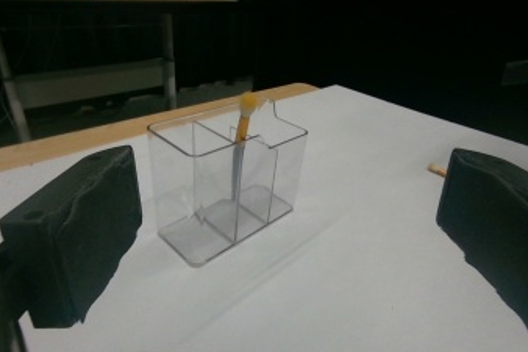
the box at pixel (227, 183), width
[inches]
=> About 5.3 in
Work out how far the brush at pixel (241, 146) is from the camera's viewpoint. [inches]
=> About 9.6 in
